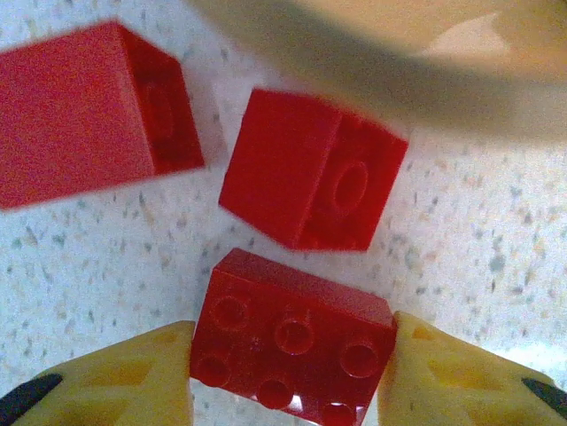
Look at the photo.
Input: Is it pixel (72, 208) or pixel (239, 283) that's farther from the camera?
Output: The more distant is pixel (72, 208).
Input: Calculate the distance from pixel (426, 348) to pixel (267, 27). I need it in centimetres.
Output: I get 8.8 cm.
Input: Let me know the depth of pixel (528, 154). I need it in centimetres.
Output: 9.1 cm from the camera.
